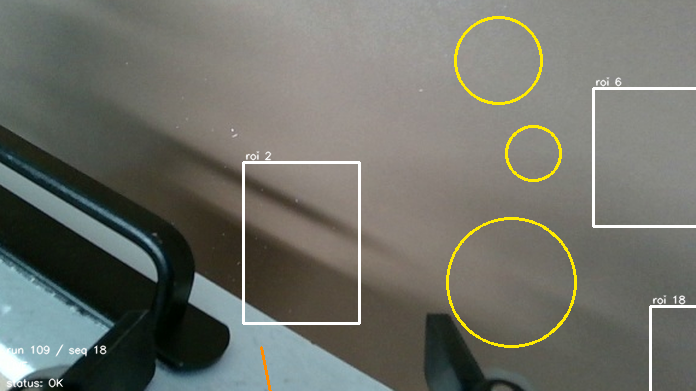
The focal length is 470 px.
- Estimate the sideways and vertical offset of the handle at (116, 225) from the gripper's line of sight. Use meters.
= 0.051 to the left, 0.041 up
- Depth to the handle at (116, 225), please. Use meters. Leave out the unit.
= 0.138
